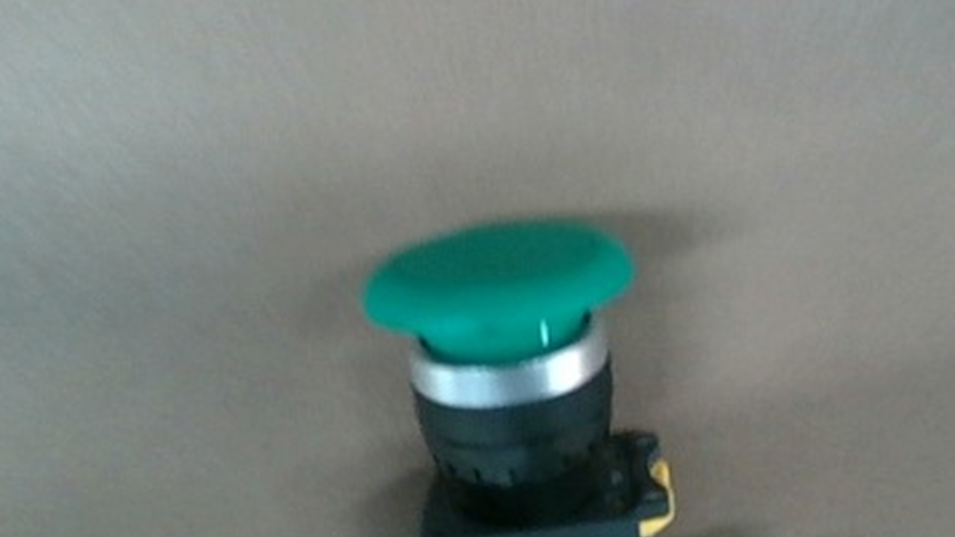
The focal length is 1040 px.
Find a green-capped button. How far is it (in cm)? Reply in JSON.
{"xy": [488, 292], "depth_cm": 14.2}
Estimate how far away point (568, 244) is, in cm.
15.6
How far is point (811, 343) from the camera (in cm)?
17.2
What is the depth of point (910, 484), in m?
0.176
